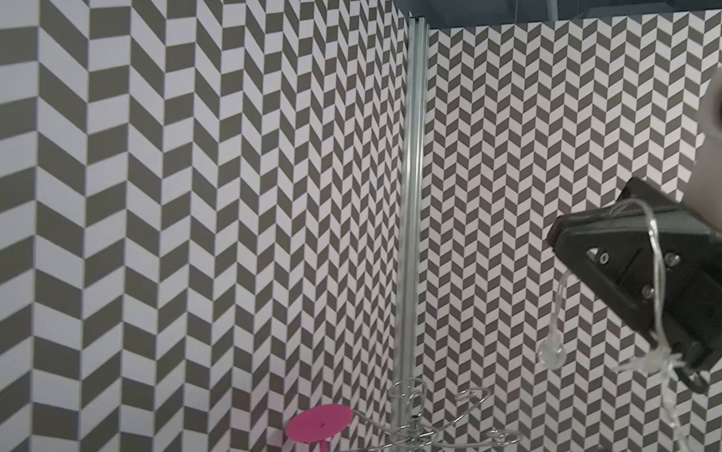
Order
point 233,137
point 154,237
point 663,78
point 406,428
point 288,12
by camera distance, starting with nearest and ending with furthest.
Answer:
point 154,237
point 233,137
point 288,12
point 663,78
point 406,428

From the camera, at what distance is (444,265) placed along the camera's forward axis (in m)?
0.728

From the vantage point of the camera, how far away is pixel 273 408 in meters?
0.456

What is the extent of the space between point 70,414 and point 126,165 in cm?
15.7

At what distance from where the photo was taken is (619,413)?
1.833 feet

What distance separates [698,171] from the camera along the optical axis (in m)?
0.174

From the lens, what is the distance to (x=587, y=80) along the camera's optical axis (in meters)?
0.611

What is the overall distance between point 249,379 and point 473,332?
1.396 ft

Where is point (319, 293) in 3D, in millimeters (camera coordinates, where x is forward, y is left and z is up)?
(525, 47, -85)

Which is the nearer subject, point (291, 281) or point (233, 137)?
point (233, 137)

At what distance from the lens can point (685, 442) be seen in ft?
1.640

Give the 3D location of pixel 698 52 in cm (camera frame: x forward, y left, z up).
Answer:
(52.5, -55.9, 27.7)

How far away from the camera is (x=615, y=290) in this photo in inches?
6.84

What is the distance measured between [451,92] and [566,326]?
0.472 metres

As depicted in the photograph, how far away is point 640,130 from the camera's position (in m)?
0.564

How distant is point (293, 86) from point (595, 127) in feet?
1.646

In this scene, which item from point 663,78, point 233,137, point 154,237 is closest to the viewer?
point 154,237

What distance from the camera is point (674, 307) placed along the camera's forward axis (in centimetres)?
17.2

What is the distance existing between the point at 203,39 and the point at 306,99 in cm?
13.6

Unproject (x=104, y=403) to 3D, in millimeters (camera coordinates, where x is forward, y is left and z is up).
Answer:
(314, 171, -117)

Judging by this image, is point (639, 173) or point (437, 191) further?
point (437, 191)

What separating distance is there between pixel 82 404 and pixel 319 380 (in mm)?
275

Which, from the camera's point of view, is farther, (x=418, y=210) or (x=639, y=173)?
(x=418, y=210)
